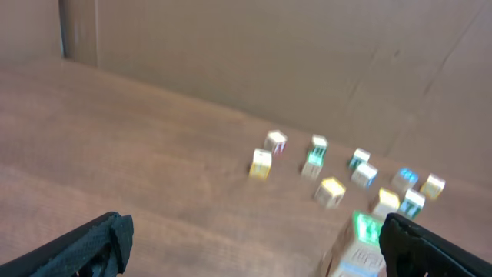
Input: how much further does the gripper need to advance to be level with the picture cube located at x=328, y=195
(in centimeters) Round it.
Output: 24 cm
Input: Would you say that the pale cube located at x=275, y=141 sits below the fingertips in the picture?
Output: No
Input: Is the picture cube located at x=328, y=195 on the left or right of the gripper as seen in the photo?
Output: Right
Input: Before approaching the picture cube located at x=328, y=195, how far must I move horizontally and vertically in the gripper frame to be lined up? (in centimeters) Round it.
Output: 13 cm to the right, then 18 cm down
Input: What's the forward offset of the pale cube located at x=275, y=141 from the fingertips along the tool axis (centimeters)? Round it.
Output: 36 cm
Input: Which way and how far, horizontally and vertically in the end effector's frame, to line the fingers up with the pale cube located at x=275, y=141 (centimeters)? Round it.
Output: 5 cm to the right, then 14 cm down
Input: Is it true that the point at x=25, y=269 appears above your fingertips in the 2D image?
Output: No
